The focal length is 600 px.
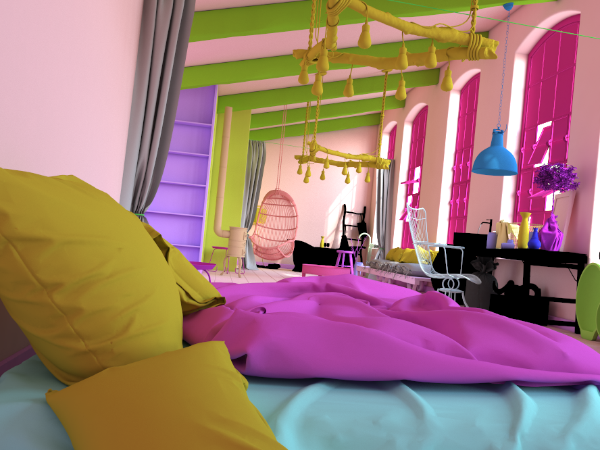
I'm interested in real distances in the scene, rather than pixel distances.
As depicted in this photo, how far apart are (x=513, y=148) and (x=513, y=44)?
4.74 feet

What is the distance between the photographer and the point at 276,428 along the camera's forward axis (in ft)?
4.76

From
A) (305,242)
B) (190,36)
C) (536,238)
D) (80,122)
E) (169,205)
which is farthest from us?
(305,242)

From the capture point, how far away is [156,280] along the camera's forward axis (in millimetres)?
1730

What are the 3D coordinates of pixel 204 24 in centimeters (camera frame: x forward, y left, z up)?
(649, 102, 214)

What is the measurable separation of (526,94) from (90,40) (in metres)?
6.53

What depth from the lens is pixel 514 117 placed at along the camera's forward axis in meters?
8.14

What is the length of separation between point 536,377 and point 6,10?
2.09 m

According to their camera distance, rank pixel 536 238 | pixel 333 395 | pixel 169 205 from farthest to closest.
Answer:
1. pixel 169 205
2. pixel 536 238
3. pixel 333 395

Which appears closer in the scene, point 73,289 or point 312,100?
point 73,289

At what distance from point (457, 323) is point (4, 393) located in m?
1.44

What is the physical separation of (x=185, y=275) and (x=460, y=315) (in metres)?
1.07

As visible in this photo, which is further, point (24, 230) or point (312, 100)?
point (312, 100)

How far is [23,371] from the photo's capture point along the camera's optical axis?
1.72 metres

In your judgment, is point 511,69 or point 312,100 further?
point 312,100

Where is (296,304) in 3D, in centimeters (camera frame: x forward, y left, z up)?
(238, 1, -32)

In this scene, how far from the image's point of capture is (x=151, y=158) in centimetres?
466

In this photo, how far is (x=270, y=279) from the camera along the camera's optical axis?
10.2 meters

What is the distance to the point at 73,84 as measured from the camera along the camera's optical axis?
2.91 m

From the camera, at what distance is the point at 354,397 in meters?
1.70

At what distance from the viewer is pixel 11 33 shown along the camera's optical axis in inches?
80.9

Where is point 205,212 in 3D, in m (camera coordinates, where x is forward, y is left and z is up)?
(9.25, 1.45, 0.19)

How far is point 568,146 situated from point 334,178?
27.6ft
